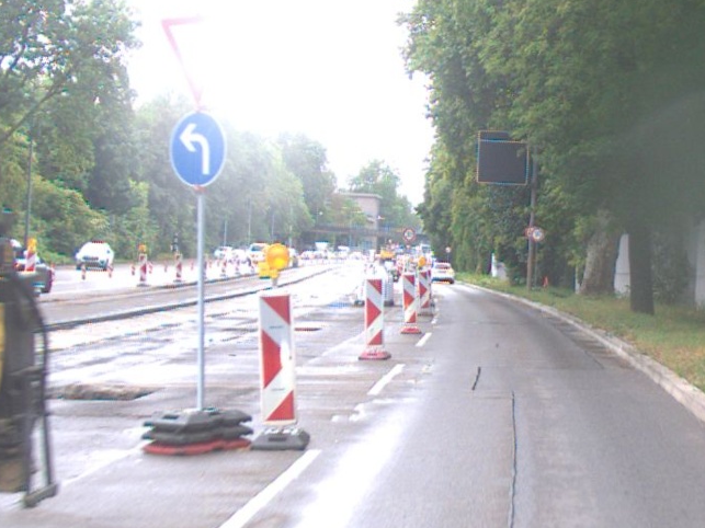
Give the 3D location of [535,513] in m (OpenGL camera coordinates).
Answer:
(1.15, -1.50, -11.15)

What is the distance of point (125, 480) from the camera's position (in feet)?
42.2

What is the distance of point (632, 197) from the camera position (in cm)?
4726

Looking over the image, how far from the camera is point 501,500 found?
38.1ft

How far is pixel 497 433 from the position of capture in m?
16.2

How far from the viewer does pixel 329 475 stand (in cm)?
1308

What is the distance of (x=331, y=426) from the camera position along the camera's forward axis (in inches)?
667

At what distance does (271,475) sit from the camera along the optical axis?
13.1 meters

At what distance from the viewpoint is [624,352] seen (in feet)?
98.9

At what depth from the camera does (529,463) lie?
13878 mm

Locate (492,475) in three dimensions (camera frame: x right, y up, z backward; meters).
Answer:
(1.02, -1.48, -12.93)

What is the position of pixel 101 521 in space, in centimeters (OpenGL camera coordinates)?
(-146, -145, -1072)
